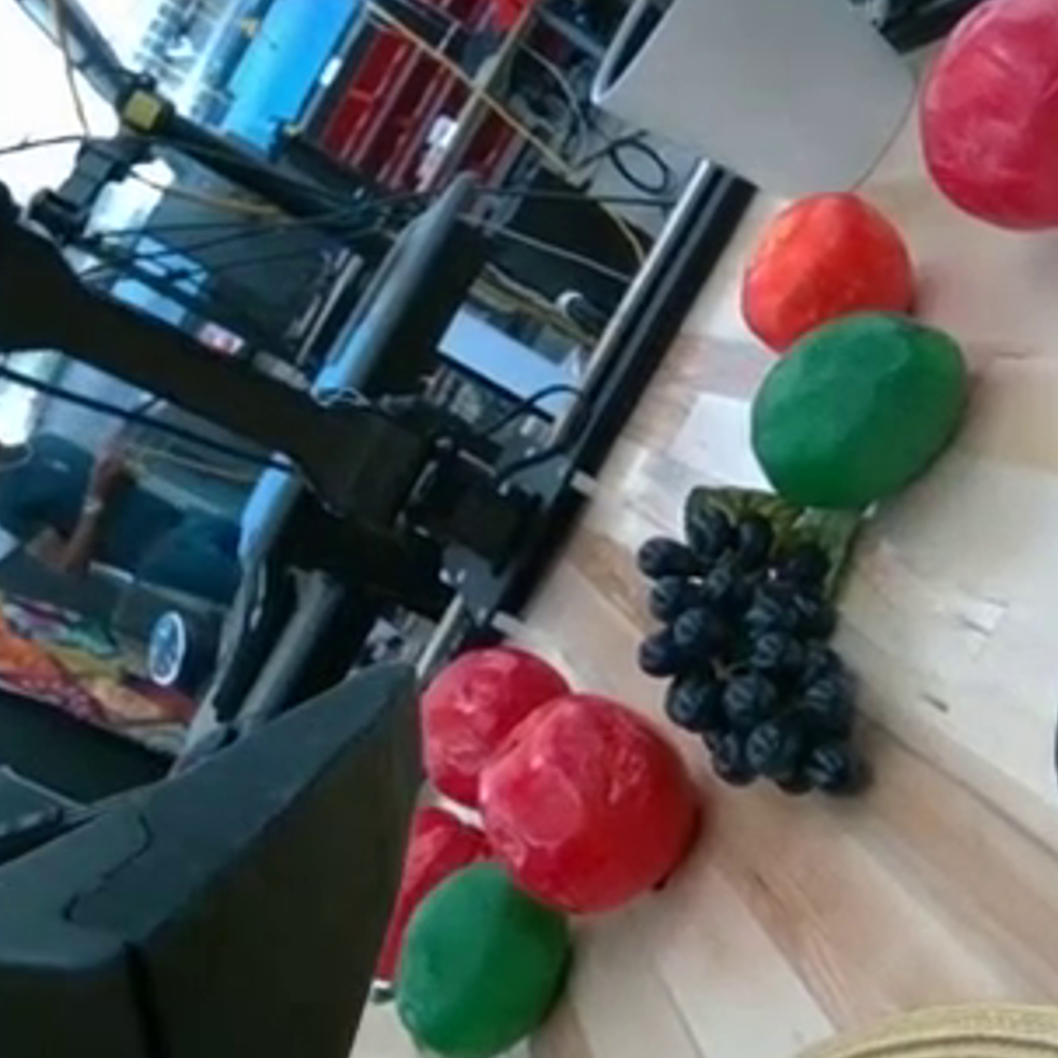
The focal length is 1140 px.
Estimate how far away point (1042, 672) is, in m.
0.320
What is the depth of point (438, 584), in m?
1.128
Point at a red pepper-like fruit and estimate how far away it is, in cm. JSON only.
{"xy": [591, 790], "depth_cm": 41.7}
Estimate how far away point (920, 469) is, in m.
0.412
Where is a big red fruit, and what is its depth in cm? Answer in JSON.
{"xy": [1049, 123], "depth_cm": 36.2}
